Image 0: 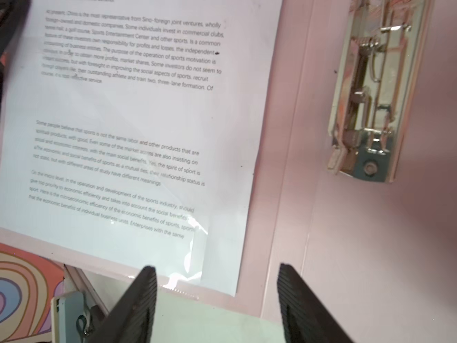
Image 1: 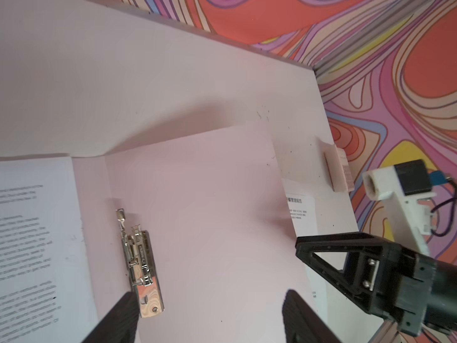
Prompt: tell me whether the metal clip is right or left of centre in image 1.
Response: left

